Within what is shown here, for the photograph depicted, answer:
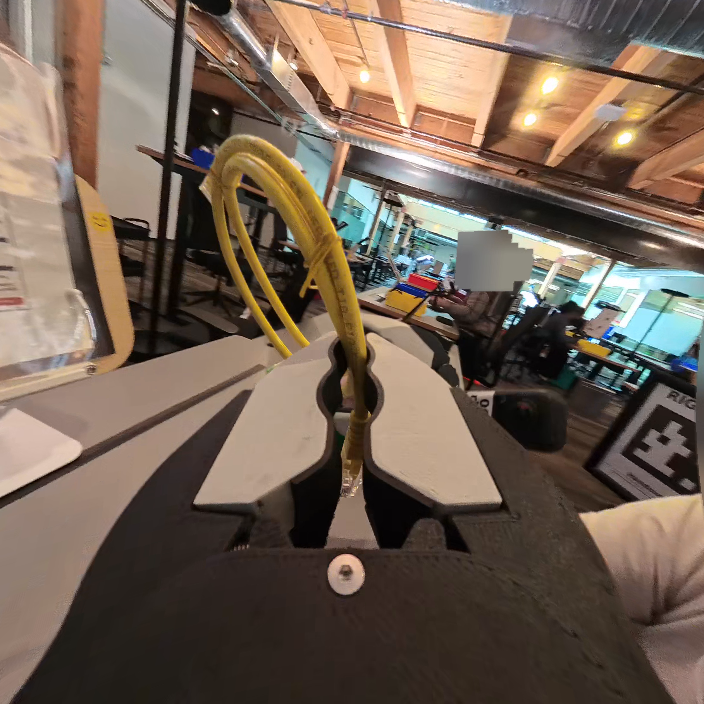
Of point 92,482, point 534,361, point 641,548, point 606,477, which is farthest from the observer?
point 534,361

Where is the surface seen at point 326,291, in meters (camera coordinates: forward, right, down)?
(0.107, -0.009, -0.020)

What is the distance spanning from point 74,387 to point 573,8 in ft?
9.356

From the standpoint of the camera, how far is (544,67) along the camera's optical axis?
354.0 centimetres

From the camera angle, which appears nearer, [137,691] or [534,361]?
[137,691]

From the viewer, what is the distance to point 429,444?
7.6cm

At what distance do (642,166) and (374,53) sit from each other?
4237 mm

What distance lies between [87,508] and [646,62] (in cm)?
440.7

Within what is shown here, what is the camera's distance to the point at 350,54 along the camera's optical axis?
4.611m

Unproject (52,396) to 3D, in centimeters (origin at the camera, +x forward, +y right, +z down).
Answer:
(49.9, -47.4, 7.2)

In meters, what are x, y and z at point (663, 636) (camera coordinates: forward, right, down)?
(0.302, 0.310, 0.284)

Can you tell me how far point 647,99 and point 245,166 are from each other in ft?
17.932

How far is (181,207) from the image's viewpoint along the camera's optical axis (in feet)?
7.709

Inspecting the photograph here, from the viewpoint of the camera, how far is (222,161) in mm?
117

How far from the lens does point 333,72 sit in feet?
16.169

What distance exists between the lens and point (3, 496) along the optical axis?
0.344 m

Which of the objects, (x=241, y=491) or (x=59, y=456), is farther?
(x=59, y=456)

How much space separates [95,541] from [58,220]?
346 mm

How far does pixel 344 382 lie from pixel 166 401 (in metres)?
0.561

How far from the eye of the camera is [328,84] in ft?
16.232

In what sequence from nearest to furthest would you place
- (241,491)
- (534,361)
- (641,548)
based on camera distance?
(241,491)
(641,548)
(534,361)

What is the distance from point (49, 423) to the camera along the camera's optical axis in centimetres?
45.0

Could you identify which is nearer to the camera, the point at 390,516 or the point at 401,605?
the point at 401,605
